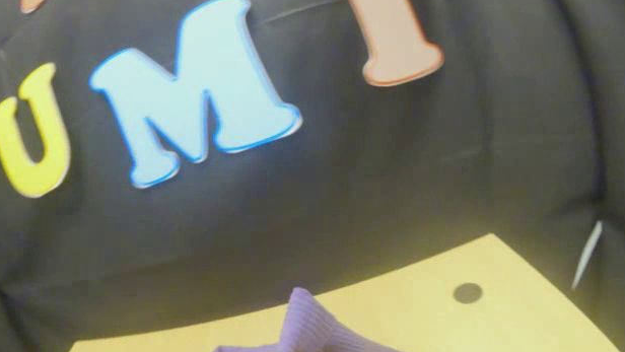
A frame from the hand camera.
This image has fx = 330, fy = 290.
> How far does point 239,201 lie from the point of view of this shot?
568 millimeters
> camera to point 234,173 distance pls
554 millimeters
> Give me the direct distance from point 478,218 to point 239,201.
481 millimeters
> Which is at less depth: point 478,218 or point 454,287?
point 454,287
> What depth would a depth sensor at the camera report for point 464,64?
522 millimeters
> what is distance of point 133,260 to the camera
591 millimeters
